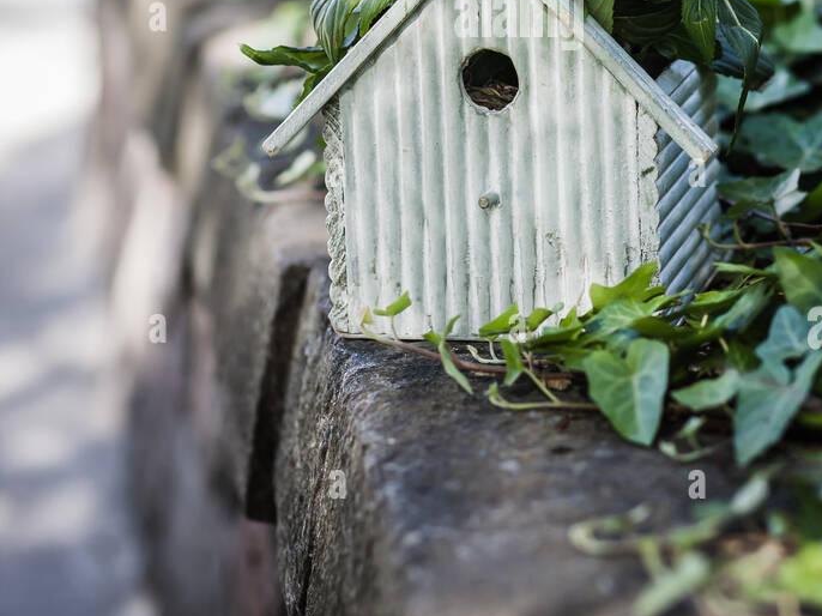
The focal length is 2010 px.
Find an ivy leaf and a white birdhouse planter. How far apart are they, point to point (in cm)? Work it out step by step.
Ivy leaf: at (769, 404), depth ≈ 71.5 cm
White birdhouse planter: at (503, 150), depth ≈ 80.3 cm
Gap across the image ≈ 12.9 cm
Depth gap = 80.3 − 71.5 = 8.8 cm
Straight-line distance = √(gap across the image² + depth gap²) = √(12.9² + 8.8²) = 15.6 cm
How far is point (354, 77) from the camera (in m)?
0.804
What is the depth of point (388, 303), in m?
0.825
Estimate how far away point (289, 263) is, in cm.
96.0
